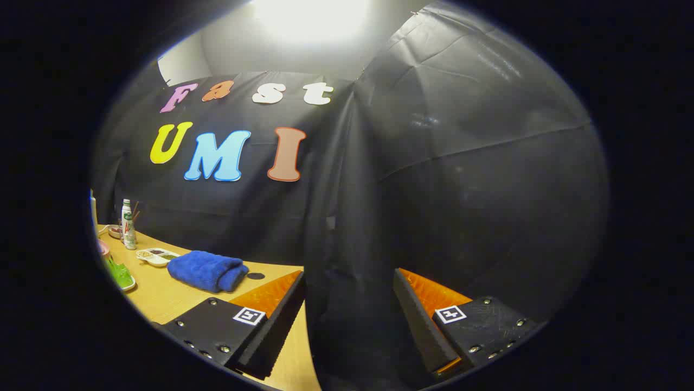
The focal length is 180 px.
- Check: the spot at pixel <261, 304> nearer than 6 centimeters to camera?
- no
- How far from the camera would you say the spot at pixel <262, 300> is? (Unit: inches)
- approximately 3.3 inches
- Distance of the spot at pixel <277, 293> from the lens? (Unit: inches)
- approximately 3.8 inches
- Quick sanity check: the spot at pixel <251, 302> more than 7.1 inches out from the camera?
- no
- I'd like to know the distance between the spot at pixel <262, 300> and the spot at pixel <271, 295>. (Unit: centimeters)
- approximately 0.9 centimeters
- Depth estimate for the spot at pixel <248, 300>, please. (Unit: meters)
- approximately 0.080 meters
